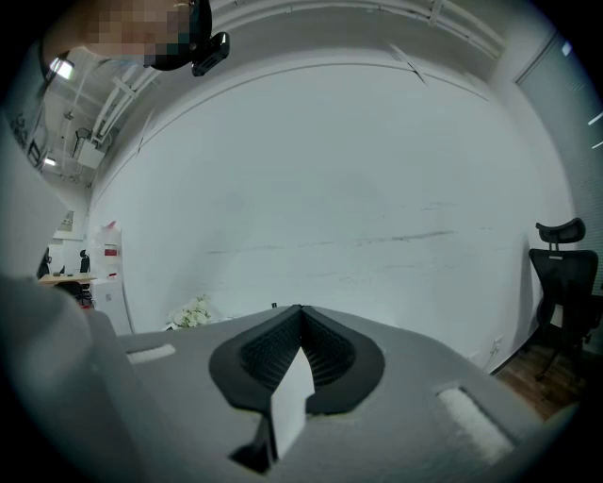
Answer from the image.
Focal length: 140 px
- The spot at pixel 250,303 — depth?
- 50.0 centimetres
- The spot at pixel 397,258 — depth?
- 43.2 centimetres
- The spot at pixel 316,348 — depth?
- 8.4 centimetres
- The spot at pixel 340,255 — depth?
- 46.3 centimetres
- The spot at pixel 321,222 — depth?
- 47.9 centimetres
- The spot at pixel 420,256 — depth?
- 41.7 centimetres
